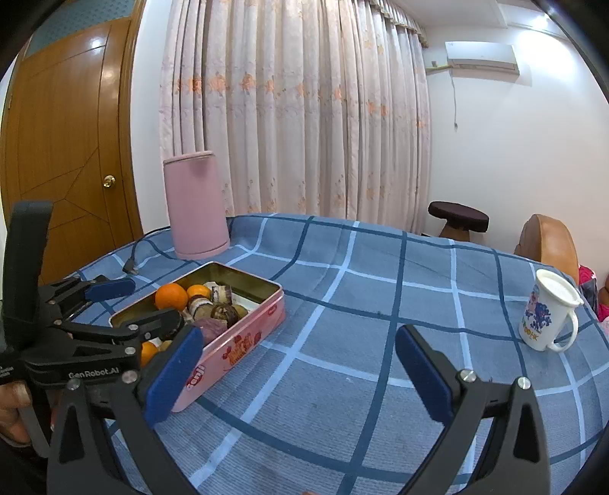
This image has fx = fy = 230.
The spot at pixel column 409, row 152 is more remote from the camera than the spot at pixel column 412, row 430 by 171.2 centimetres.
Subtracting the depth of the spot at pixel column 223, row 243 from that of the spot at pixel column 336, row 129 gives 77.5 centimetres.
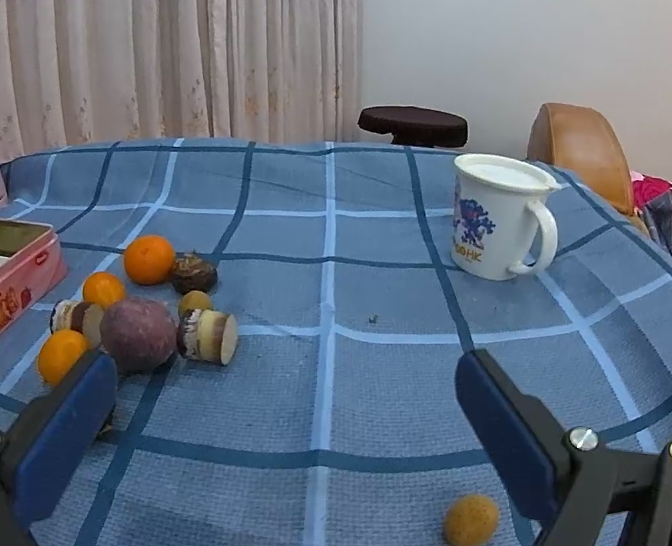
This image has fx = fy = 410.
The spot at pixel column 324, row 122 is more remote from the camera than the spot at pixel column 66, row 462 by 225.8 centimetres.
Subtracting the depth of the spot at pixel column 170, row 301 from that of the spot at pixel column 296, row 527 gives -14.3 centimetres.
